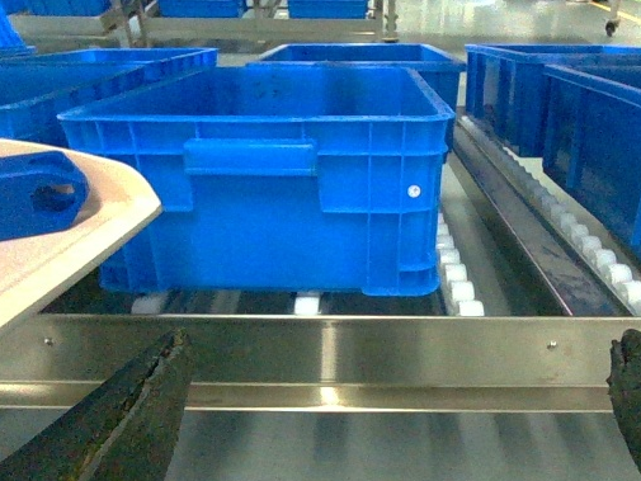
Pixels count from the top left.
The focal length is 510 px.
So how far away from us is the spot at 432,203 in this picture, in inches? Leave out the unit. 16.6
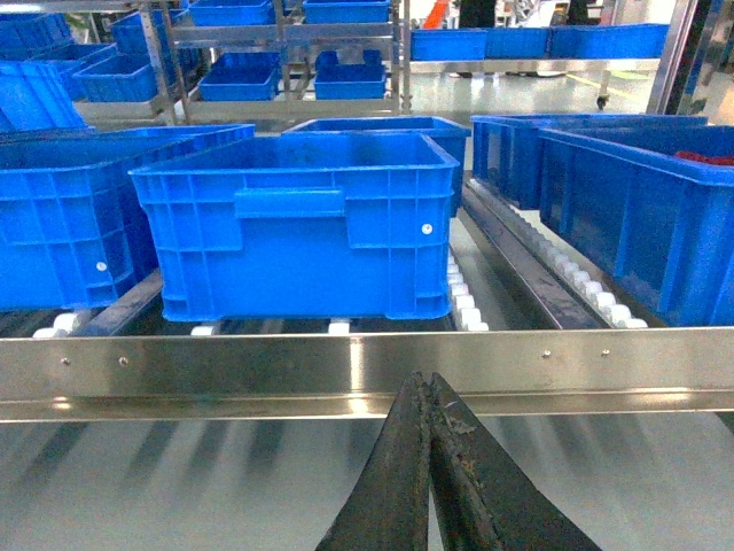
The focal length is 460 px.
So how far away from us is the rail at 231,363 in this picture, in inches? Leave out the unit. 17.7
